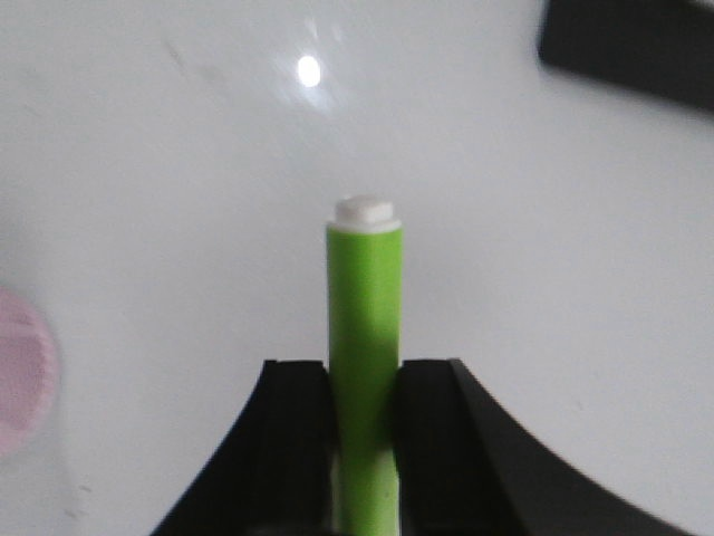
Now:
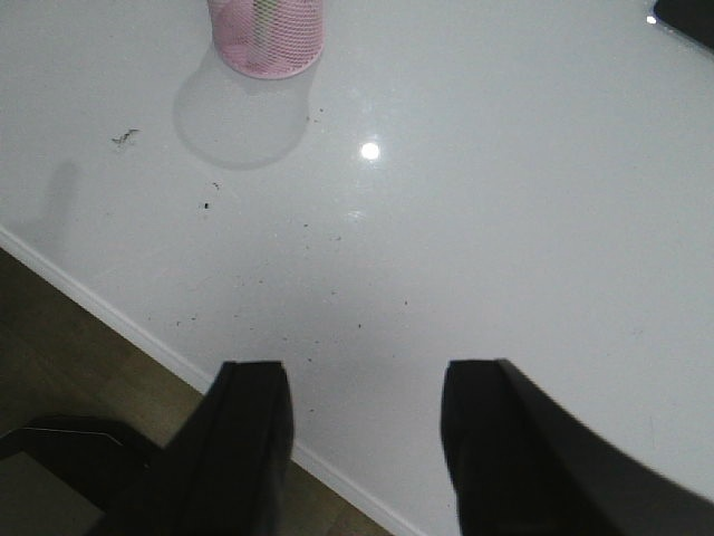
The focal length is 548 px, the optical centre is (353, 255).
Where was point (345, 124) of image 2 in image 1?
[118, 487]
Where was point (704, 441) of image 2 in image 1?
out of view
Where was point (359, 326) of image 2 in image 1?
out of view
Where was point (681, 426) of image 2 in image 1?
out of view
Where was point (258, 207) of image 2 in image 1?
out of view
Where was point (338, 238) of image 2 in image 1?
out of view
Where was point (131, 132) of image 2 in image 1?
out of view
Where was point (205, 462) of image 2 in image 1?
on the gripper
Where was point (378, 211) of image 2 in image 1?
out of view
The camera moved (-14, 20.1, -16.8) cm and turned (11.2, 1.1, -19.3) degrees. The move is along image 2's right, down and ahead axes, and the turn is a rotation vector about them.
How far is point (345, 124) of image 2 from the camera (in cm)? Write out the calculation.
In image 1: (118, 487)
Lens distortion: small
Without the rotation = (118, 487) rotated by (-11.2, -1.1, 19.3) degrees = (-7, 520)
Disparity in y = 520 - 124 = 396 px
Pixels from centre = 520 - 255 = 265 px
Depth = (focal length * move down - pixels from centre * move ahead) / disparity = (548 * 20.1 - 265 * (-16.8)) / 396 = (11014.8 - (-4452)) / 396 = 15466.8 / 396 = 39.1 cm
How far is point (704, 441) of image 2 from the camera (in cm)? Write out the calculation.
In image 1: out of view, so can't triangulate
Estimated depth: about 33.0 cm
